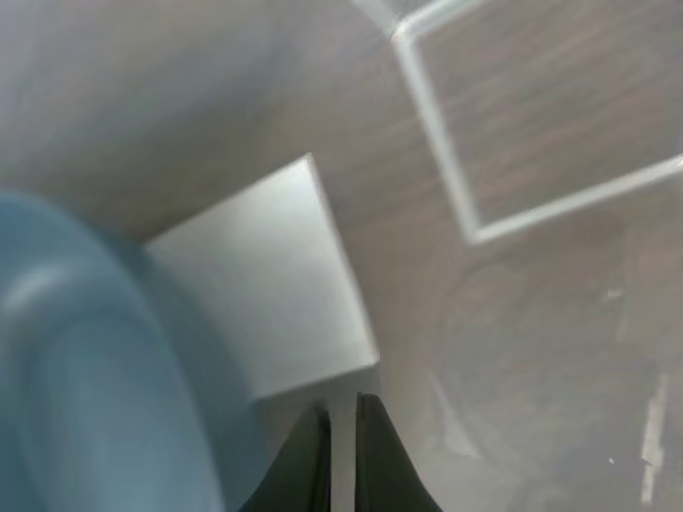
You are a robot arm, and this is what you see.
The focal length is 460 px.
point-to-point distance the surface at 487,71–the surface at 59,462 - 23.4 centimeters
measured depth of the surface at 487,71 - 13.7 centimeters
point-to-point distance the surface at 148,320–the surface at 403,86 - 13.3 centimeters
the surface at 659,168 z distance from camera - 12.0 centimeters
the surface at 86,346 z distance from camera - 19.8 centimeters
